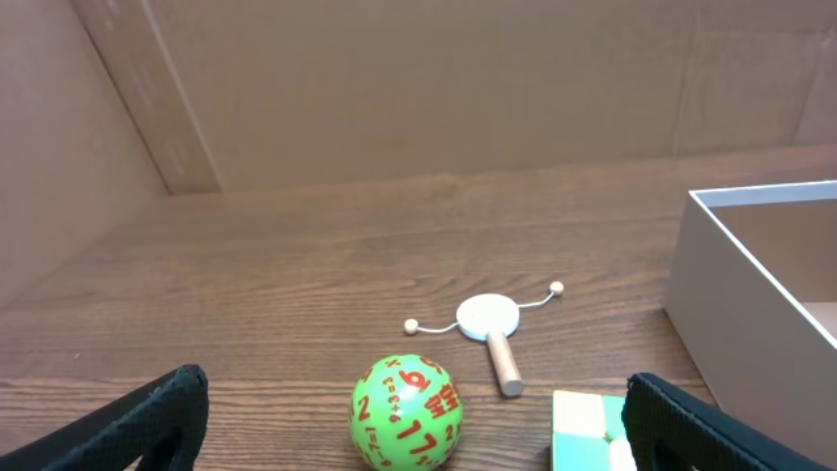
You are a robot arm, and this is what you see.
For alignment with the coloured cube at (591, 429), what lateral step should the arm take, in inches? right by 3.3 inches
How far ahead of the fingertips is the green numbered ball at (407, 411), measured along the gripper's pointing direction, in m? 0.084 meters
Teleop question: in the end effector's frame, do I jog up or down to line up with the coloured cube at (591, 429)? down
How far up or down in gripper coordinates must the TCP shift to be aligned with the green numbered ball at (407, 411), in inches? down by 4.1 inches
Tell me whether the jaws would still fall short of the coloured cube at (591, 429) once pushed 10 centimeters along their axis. no
